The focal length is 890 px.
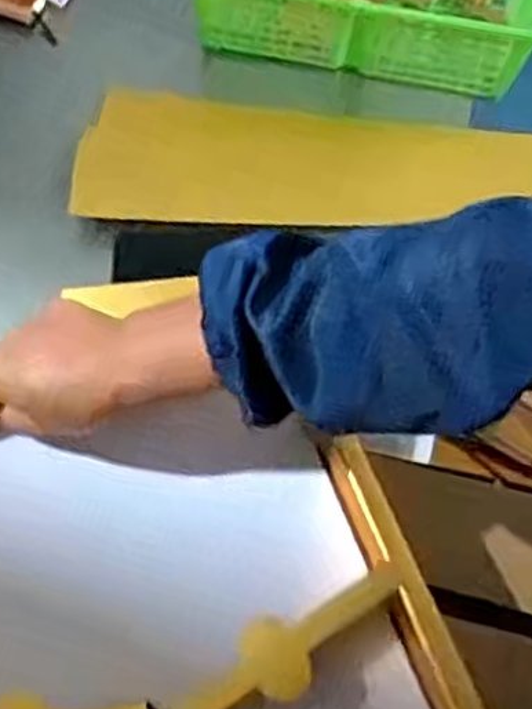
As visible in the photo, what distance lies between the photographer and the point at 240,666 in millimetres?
469

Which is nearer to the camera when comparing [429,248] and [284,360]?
[429,248]

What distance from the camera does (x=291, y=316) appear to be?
1.391 feet

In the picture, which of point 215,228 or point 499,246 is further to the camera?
point 215,228

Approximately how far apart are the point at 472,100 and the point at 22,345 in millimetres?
569

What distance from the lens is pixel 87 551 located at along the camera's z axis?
55.0 cm

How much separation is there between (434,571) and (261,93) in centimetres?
54.1

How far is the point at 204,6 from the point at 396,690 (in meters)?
0.611

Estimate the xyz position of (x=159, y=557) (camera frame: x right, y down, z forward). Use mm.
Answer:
(-66, 123, 550)

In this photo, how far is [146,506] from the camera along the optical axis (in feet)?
1.814

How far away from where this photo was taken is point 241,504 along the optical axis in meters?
0.548

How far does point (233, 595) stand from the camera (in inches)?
21.36

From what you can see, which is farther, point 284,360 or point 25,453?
point 25,453

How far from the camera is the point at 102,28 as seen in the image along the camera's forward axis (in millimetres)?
876

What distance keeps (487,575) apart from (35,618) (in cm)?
27.8

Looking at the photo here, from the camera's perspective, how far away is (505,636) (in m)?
0.571

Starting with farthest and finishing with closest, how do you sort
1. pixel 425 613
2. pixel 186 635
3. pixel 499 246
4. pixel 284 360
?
pixel 186 635
pixel 425 613
pixel 284 360
pixel 499 246

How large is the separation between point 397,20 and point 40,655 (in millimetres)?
599

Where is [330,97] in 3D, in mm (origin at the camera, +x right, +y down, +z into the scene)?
(65, -263, 904)

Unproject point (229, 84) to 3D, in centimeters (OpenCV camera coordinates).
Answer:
(-3.8, -28.0, 90.9)

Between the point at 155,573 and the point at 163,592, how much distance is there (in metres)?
0.012

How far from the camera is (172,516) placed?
1.809 ft

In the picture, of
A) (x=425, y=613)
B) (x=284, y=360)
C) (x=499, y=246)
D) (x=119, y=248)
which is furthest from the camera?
(x=119, y=248)
